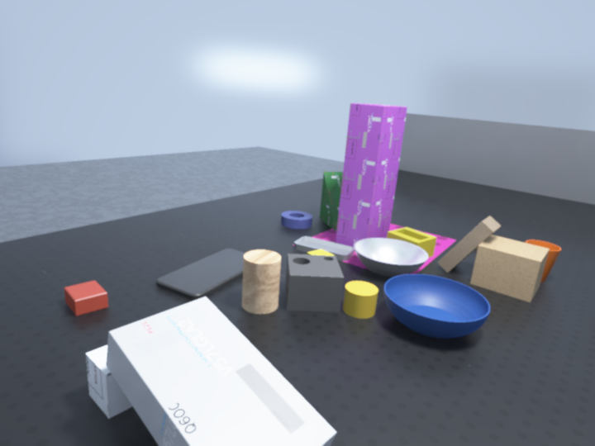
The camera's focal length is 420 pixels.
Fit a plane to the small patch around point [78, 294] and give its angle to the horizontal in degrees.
1 degree

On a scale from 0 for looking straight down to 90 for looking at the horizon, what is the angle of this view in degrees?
73 degrees

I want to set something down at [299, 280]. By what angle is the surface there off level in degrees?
90 degrees

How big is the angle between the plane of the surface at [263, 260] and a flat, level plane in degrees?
2 degrees

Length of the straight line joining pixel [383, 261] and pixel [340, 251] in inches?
3.1 in

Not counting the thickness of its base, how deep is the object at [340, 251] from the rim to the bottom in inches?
0.3 in

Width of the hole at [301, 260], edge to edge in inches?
0.9 in

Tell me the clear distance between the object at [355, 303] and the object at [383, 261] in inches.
2.9 in

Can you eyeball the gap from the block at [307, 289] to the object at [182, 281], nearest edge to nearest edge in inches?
2.6 in

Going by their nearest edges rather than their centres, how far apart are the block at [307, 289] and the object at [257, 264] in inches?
0.4 in

